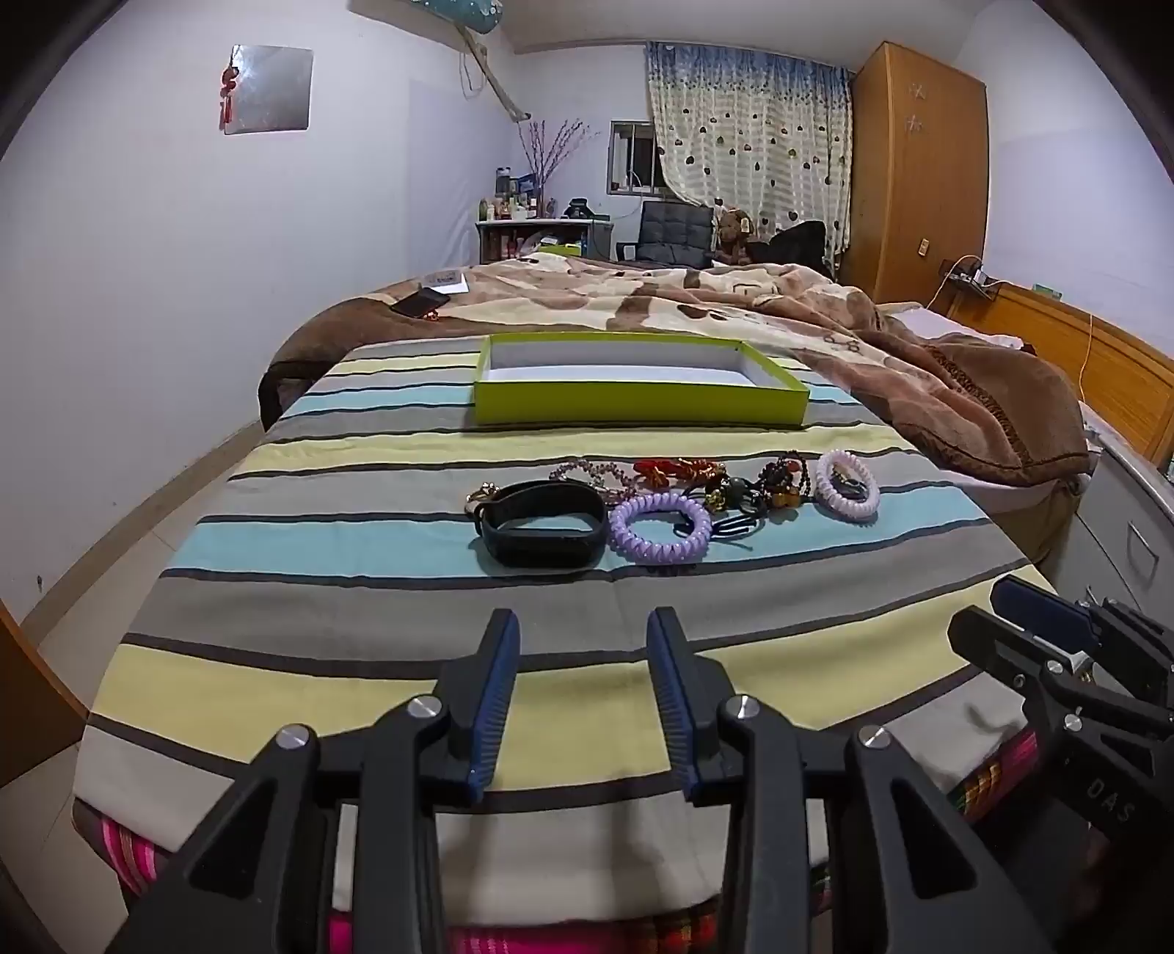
Input: For the black wristband at (540, 548), is its width over 3 cm? True or false?
Output: true
Input: What's farther from the viewpoint: the black wristband at (540, 548) or the phone at (425, 299)?
Output: the phone
